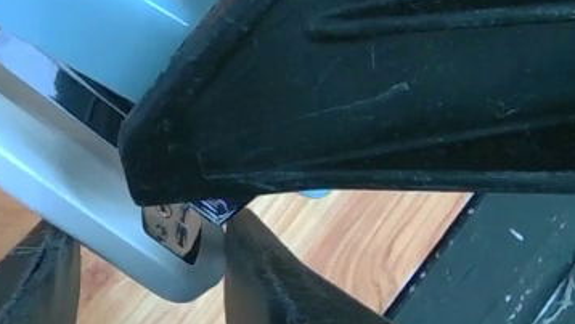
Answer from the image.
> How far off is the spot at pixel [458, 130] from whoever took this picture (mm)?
101
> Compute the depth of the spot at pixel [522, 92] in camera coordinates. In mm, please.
99
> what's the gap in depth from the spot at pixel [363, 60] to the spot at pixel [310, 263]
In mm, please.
217
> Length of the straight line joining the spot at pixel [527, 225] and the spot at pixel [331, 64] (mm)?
285
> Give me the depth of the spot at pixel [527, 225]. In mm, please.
355
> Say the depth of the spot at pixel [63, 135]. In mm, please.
106
